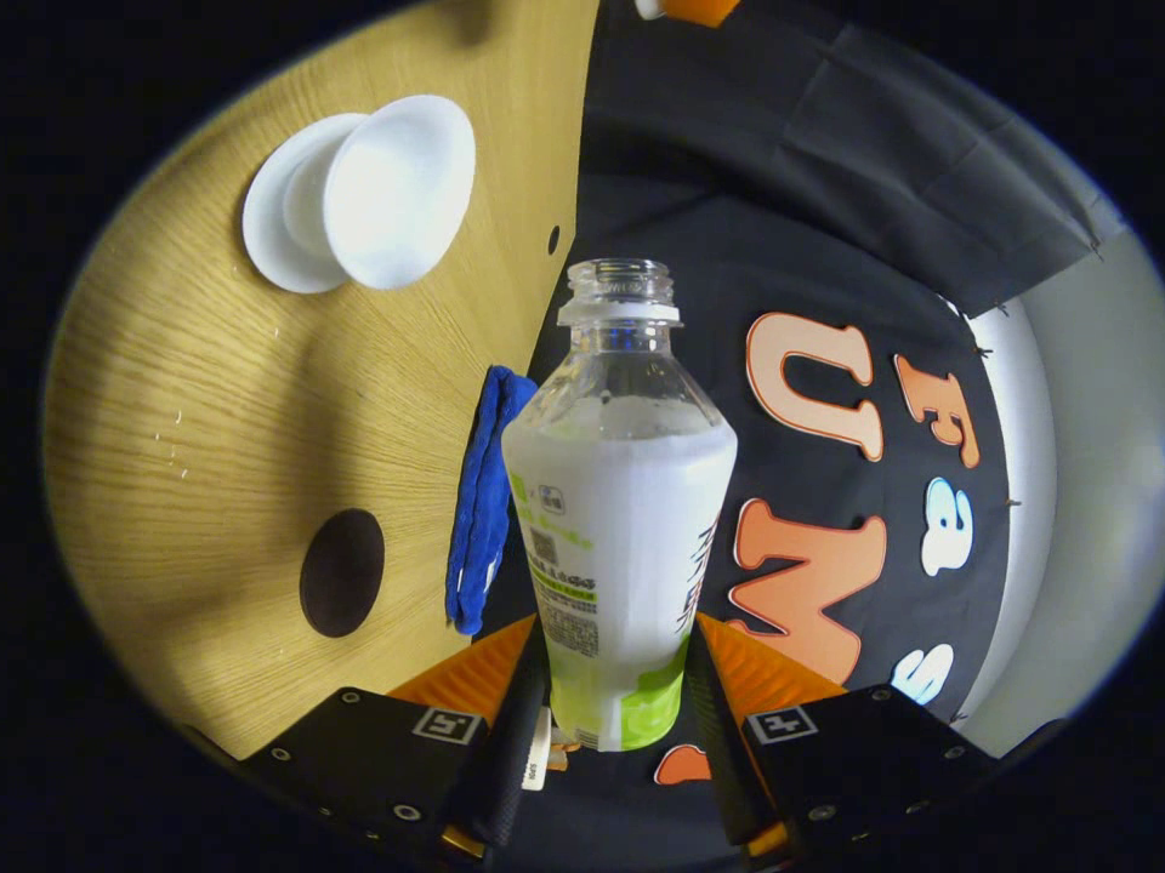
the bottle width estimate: 5 cm.
